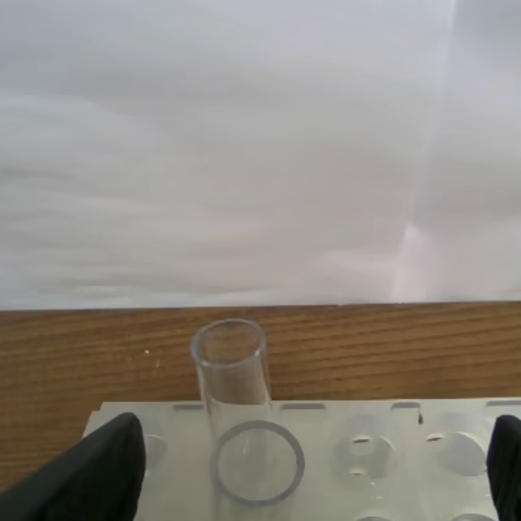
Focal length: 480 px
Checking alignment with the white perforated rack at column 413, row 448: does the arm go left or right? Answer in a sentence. Relative to the end effector, the white perforated rack at column 413, row 448 falls on the right.
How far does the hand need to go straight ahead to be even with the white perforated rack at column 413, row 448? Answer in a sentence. Along the tool axis, the white perforated rack at column 413, row 448 sits beyond the tool tip by 1 inch.
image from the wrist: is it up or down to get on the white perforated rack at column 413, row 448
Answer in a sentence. In my own camera frame, to point at the white perforated rack at column 413, row 448 I have to go down.
